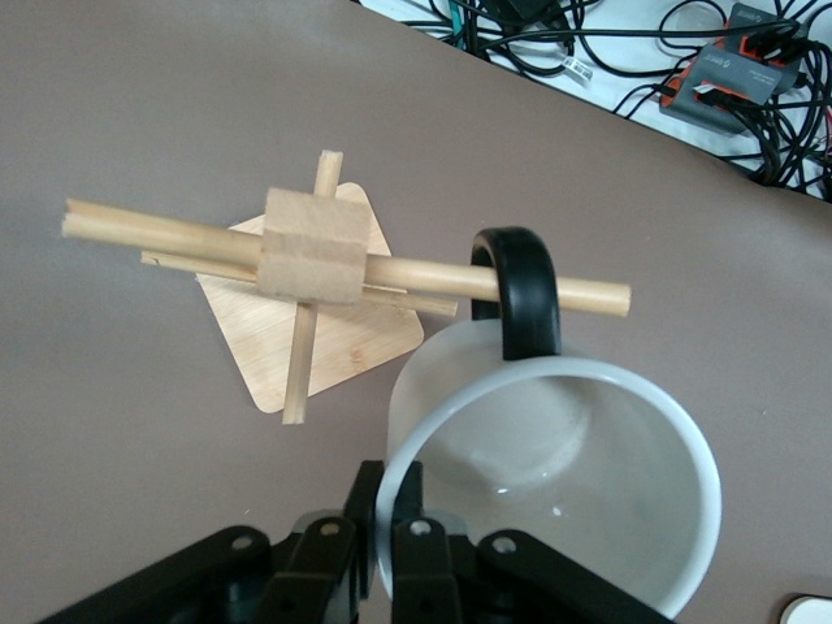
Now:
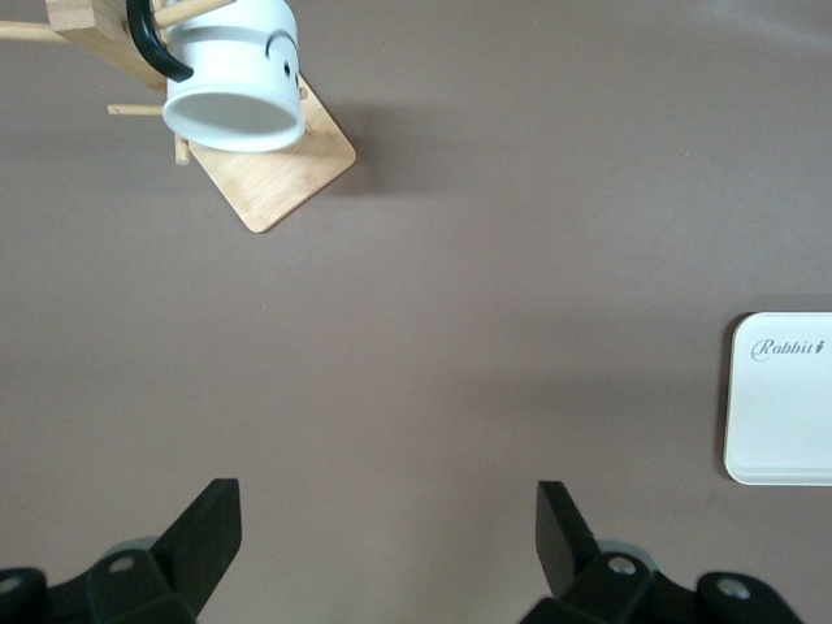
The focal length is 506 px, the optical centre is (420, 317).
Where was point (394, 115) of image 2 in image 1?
hidden
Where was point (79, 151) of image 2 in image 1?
[17, 237]
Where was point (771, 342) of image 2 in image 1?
out of view
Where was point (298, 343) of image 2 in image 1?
hidden
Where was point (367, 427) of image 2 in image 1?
out of view
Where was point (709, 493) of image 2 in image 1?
out of view
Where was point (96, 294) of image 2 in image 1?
out of view
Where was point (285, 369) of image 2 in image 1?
hidden
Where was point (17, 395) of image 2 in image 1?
out of view
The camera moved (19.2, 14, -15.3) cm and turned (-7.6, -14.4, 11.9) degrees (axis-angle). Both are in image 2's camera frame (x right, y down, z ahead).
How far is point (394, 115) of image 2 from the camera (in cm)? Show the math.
Match in image 1: hidden, so can't triangulate
Estimated depth ≈ 60.0 cm
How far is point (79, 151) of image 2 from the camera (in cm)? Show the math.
Match in image 1: (17, 237)
Lens distortion: small
Without the rotation = (17, 237) rotated by (7.6, 14.4, -11.9) degrees = (175, 247)
Shift in x = 175 - 79 = 96 px
Pixels from centre = 175 - 420 = -245 px
Depth = (focal length · move right - pixels from centre · move ahead) / shift = (506 · 19.2 - (-245) · (-15.3)) / 96 = (9715.2 - 3748.5) / 96 = 5966.7 / 96 = 62.2 cm
